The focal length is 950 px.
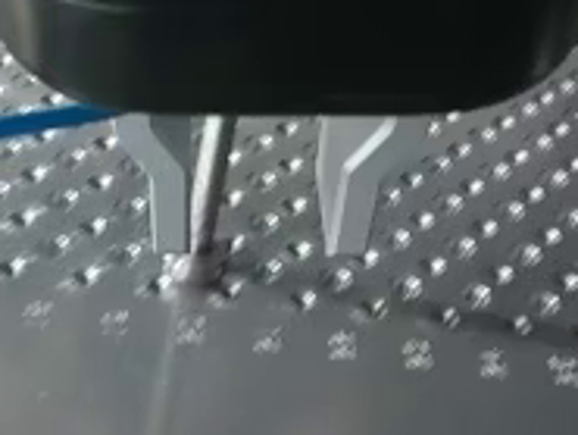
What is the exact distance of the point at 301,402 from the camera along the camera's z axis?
234mm

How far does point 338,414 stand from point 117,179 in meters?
0.099

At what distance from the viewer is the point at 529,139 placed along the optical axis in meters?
0.345

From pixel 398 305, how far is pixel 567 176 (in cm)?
9.8

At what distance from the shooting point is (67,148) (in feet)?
0.952

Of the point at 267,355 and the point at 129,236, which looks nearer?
the point at 267,355

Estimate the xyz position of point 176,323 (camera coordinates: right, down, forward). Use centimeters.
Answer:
(-2.9, 2.8, 24.4)

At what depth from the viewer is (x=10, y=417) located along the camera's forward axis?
0.212 m

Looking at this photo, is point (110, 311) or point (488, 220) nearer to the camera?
point (110, 311)

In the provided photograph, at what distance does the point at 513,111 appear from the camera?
35.7 cm

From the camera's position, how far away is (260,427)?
226 mm

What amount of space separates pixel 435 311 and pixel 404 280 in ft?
0.044

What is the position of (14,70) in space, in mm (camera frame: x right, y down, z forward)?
(-94, -50, 315)

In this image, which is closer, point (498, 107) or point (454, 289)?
point (454, 289)

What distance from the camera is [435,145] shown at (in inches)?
13.05

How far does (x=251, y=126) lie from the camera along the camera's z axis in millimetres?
318

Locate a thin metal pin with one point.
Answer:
(204, 195)

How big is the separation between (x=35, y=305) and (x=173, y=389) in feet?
0.140
